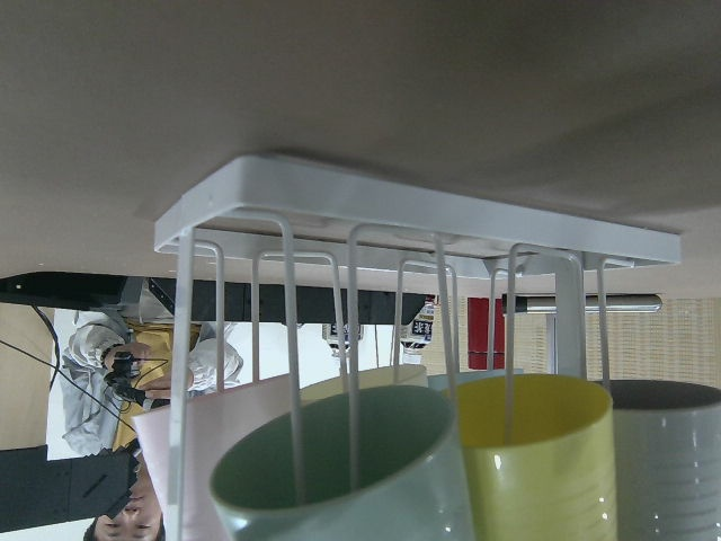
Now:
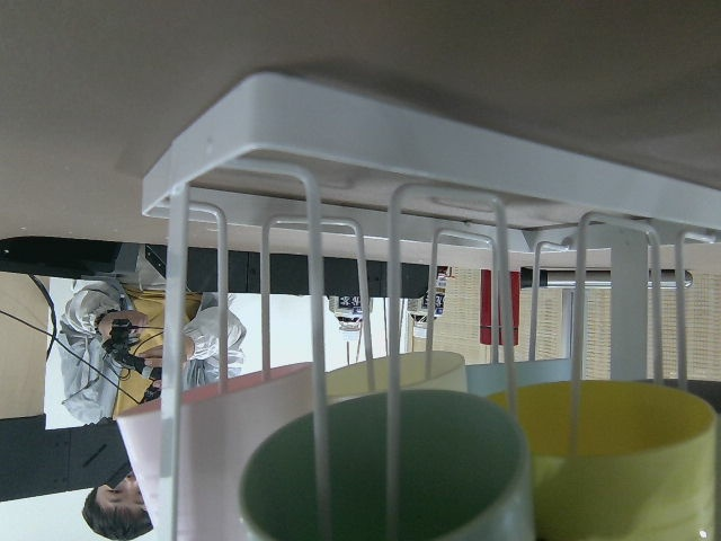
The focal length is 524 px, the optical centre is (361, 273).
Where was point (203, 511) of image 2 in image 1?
[204, 490]
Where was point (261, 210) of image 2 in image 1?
[252, 245]
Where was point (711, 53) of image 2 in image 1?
[538, 142]
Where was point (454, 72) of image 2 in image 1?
[377, 153]
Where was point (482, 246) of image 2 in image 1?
[446, 273]
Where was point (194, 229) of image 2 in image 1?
[197, 263]
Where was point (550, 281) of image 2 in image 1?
[530, 306]
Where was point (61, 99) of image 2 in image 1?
[103, 170]
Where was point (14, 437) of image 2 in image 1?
[16, 468]
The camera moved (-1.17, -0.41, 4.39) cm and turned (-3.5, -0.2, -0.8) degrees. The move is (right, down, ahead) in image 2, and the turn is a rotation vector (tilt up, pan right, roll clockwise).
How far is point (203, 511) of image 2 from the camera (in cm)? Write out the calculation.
Match in image 1: (204, 490)
Lens distortion: small
Without the rotation = (204, 490) rotated by (3.5, 0.2, 0.8) degrees = (207, 451)
Shift in y = 451 - 511 = -60 px
Pixels from centre = 451 - 273 = 178 px
Depth = (focal length * move down - pixels from centre * move ahead) / shift = (524 * (-0.41) - 178 * 4.39) / (-60) = (-214.84 - 781.42) / (-60) = -996.26 / (-60) = 16.6 cm
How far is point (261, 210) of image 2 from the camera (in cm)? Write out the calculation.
Match in image 1: (252, 245)
Lens distortion: small
Without the rotation = (252, 245) rotated by (3.5, 0.2, 0.8) degrees = (254, 211)
Shift in x = 254 - 261 = -7 px, too small to triangulate
Depth by eye ≈ 22.9 cm
